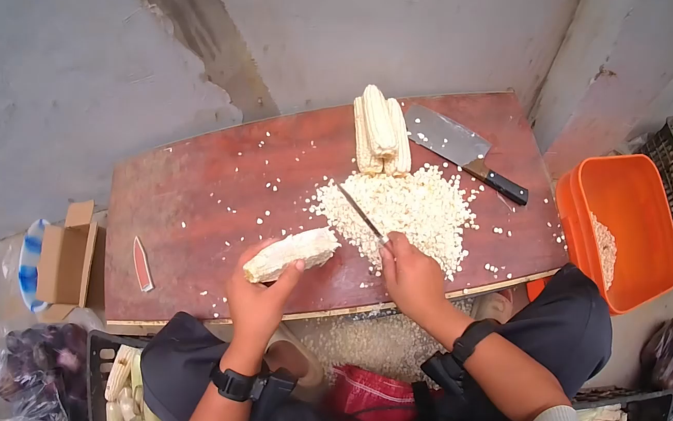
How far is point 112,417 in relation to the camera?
53.0 centimetres

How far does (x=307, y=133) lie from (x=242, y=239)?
239 mm

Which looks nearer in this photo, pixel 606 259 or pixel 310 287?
pixel 310 287

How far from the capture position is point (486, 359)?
31.5 cm

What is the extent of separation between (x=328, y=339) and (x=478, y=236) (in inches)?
17.61

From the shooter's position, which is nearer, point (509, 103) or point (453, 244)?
point (453, 244)

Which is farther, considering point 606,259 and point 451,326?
point 606,259

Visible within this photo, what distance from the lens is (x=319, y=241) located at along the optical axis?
41.9 cm

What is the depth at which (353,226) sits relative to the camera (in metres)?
0.536

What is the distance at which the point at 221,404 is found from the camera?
0.958 ft

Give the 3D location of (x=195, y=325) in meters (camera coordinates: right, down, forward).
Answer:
(-0.235, 0.190, 0.466)

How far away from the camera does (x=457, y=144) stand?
572 mm

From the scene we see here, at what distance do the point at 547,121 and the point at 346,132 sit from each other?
0.497 m

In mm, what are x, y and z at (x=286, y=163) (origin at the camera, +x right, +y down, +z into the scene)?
(-95, -90, 593)

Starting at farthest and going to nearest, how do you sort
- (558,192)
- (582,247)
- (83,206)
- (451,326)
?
1. (83,206)
2. (558,192)
3. (582,247)
4. (451,326)

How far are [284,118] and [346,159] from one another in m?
0.161

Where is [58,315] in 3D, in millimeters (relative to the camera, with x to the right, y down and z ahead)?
(-852, 310, 648)

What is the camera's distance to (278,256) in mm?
347

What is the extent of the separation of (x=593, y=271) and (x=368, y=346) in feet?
1.782

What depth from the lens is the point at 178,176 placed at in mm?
614

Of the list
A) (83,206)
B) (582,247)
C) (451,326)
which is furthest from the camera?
(83,206)

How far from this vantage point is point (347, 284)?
0.522m

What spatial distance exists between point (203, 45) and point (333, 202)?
36.4 centimetres
